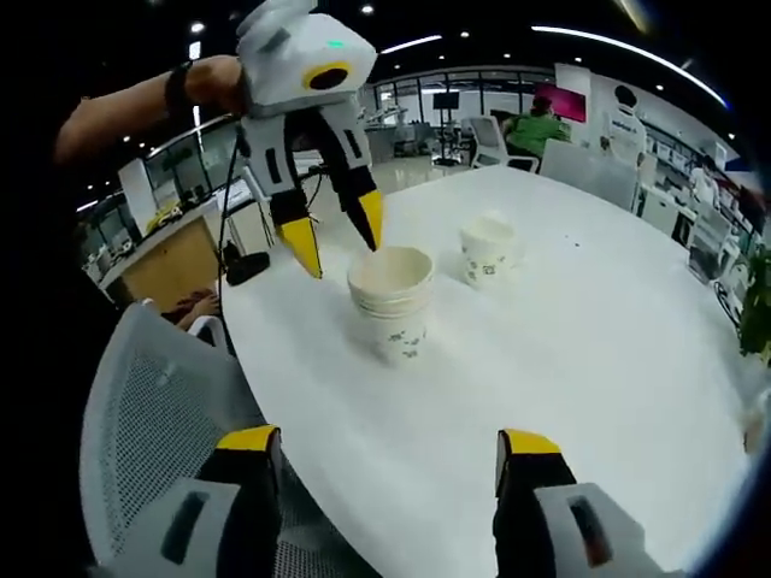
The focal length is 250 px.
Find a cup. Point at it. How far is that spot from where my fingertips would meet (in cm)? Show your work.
Where the fingertips would meet: pixel (408, 412), depth: about 12.8 cm
Cup: pixel (389, 279), depth: about 24.3 cm
Ahead = object depth - fingertip depth = 24.3 - 12.8 = 11.5 cm
Right of the fingertips: about -0.9 cm
Down from the fingertips: about -8.4 cm
Distance = sqrt(ahead^2 + right^2 + down^2) = sqrt(11.5^2 + (-0.9)^2 + (-8.4)^2) = 14.3 cm
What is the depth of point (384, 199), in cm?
65.9
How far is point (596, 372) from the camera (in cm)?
21.6
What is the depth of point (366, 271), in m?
0.232
